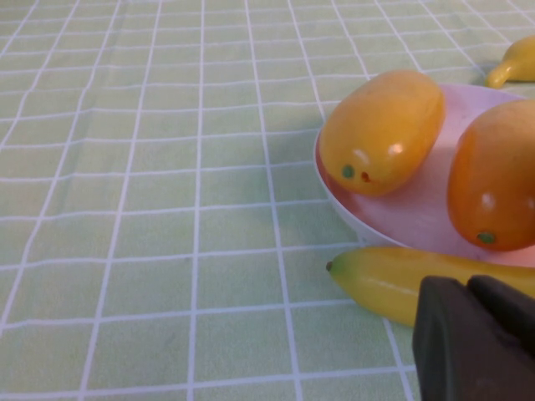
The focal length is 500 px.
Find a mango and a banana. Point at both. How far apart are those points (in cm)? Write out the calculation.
Mango: at (379, 134), depth ≈ 26.8 cm
Banana: at (381, 277), depth ≈ 23.3 cm
Difference in the image plane ≈ 7.2 cm
Depth difference = 26.8 − 23.3 = 3.5 cm
Total distance = √(difference in the image plane² + depth difference²) = √(7.2² + 3.5²) = 8.0 cm
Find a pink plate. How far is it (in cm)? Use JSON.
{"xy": [410, 217], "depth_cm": 29.9}
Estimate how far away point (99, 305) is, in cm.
26.1
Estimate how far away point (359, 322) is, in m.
0.249
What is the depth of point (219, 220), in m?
0.306
